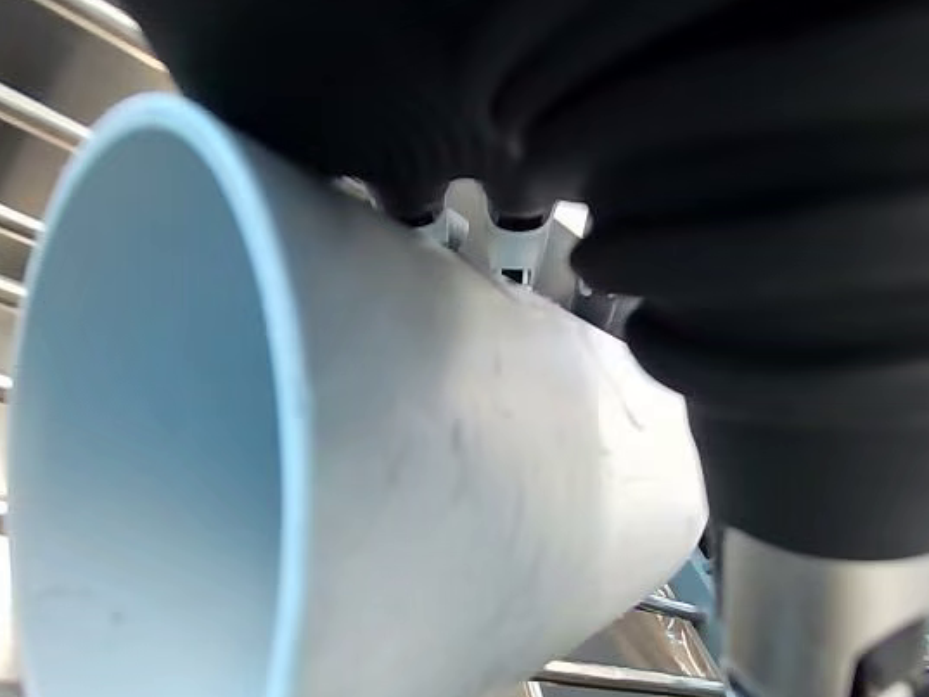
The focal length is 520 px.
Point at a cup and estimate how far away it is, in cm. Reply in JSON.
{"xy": [336, 481], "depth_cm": 4.9}
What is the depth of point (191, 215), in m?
0.08
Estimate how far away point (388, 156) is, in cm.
7.4
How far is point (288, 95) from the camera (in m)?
0.06
